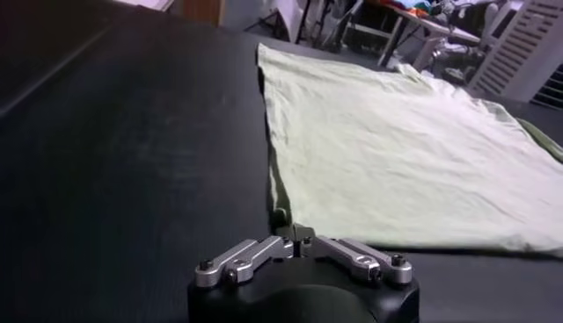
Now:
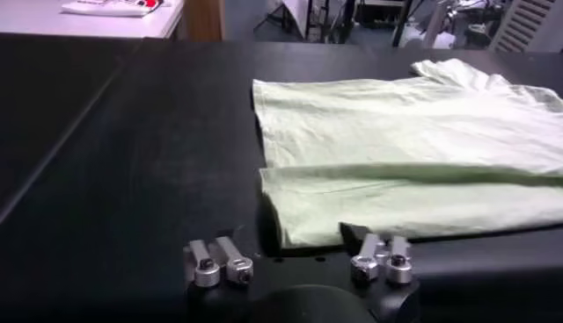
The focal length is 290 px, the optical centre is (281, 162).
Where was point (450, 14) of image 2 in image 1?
[435, 53]
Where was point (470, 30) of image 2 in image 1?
[447, 73]
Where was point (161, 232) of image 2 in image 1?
[143, 235]
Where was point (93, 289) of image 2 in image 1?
[36, 309]
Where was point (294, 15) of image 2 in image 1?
[287, 24]
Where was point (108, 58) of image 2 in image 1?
[93, 17]
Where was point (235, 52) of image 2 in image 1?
[240, 41]
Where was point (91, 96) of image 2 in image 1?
[66, 54]
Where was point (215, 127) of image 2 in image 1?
[216, 116]
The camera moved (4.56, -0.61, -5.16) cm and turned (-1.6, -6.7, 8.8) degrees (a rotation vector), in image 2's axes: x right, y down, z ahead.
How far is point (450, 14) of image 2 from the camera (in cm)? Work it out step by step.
Match in image 1: (435, 53)
Lens distortion: small
Without the rotation = (435, 53) rotated by (1.6, 6.7, -8.8) degrees = (462, 9)
Parallax in x = 462 − 450 = 12 px
Pixels from centre = 462 − 281 = 181 px
Depth = (focal length × move right − pixels from centre × move ahead) / parallax = (290 × 4.56 − 181 × (-5.16)) / 12 = (1322.4 − (-933.96)) / 12 = 2256.36 / 12 = 188.0 cm
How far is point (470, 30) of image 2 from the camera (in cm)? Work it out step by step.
Match in image 1: (447, 73)
Lens distortion: small
Without the rotation = (447, 73) rotated by (1.6, 6.7, -8.8) degrees = (479, 28)
Parallax in x = 479 − 470 = 9 px, too small to triangulate
Depth by eye ≈ 290.6 cm
